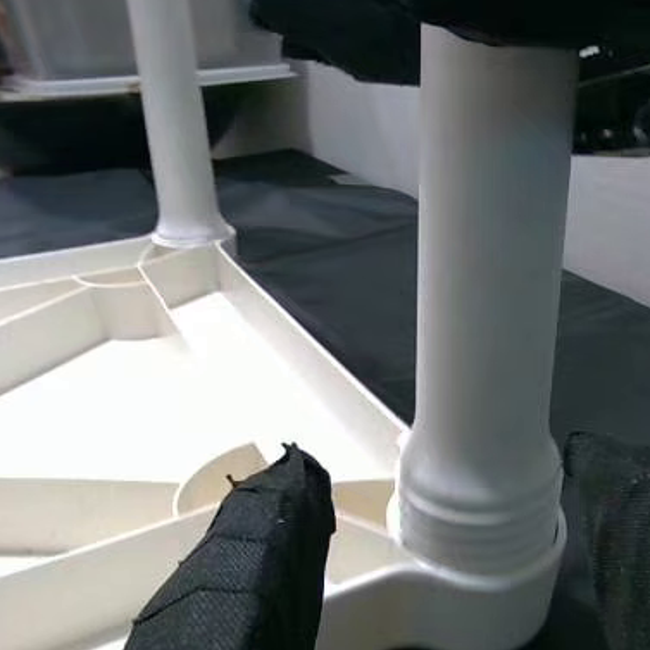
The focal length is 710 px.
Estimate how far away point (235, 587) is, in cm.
7.0
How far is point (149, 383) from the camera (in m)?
0.351
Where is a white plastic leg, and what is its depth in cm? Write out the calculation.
Location: (478, 492)
Opposite edges: (418, 338), (552, 345)
Span in pixels = √((552 − 418)² + (345 − 338)²) = 134 px
Real span ≈ 3.4 cm
Depth = focal length × real span ÷ span in pixels = 710 × 3.4 ÷ 134 = 18.0 cm
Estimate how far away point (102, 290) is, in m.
0.388
